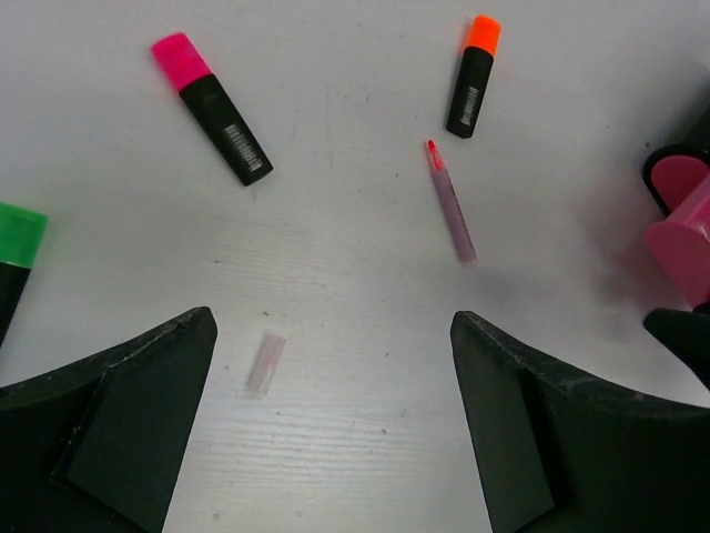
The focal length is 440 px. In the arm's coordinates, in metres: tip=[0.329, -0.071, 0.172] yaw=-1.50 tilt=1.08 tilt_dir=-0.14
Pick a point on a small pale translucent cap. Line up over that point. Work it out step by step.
Small pale translucent cap: pixel (265, 362)
Where the gripper would land: (255, 328)
Gap right in the image ≈ 0.008 m
Gap up in the image ≈ -0.023 m
Image right, in the arm's axes = (cos(yaw), sin(yaw)) = (cos(-1.50), sin(-1.50)) = (0.071, -0.997)
Image up, in the arm's axes = (-sin(yaw), cos(yaw)) = (0.997, 0.071)
Move = gap right × image right + gap up × image up = 0.008 × (0.071, -0.997) + (-0.023) × (0.997, 0.071) = (-0.022, -0.010) m
Goal = tip + move = (0.329, -0.071) + (-0.022, -0.010) = (0.307, -0.081) m
Length of the move = √((-0.022)² + (-0.010)²) = 0.024 m
Lined up to begin with (within 0.02 m)? 0.024 ≥ 0.02, so no
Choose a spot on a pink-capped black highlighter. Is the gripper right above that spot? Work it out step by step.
Pink-capped black highlighter: pixel (211, 108)
Where the gripper would land: (255, 328)
Gap right in the image ≈ -0.037 m
Gap up in the image ≈ 0.140 m
Image right, in the arm's axes = (cos(yaw), sin(yaw)) = (cos(-1.50), sin(-1.50)) = (0.071, -0.997)
Image up, in the arm's axes = (-sin(yaw), cos(yaw)) = (0.997, 0.071)
Move = gap right × image right + gap up × image up = -0.037 × (0.071, -0.997) + 0.140 × (0.997, 0.071) = (0.137, 0.047) m
Goal = tip + move = (0.329, -0.071) + (0.137, 0.047) = (0.466, -0.024) m
Length of the move = √(0.137² + 0.047²) = 0.145 m
Lined up (within 0.02 m)? 0.145 ≥ 0.02, so no
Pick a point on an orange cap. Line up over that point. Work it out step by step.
Orange cap: pixel (483, 34)
Where the gripper would land: (255, 328)
Gap right in the image ≈ 0.175 m
Gap up in the image ≈ 0.243 m
Image right, in the arm's axes = (cos(yaw), sin(yaw)) = (cos(-1.50), sin(-1.50)) = (0.071, -0.997)
Image up, in the arm's axes = (-sin(yaw), cos(yaw)) = (0.997, 0.071)
Move = gap right × image right + gap up × image up = 0.175 × (0.071, -0.997) + 0.243 × (0.997, 0.071) = (0.255, -0.157) m
Goal = tip + move = (0.329, -0.071) + (0.255, -0.157) = (0.584, -0.228) m
Length of the move = √(0.255² + (-0.157)²) = 0.299 m
Lined up to begin with (within 0.02 m)? 0.299 ≥ 0.02, so no
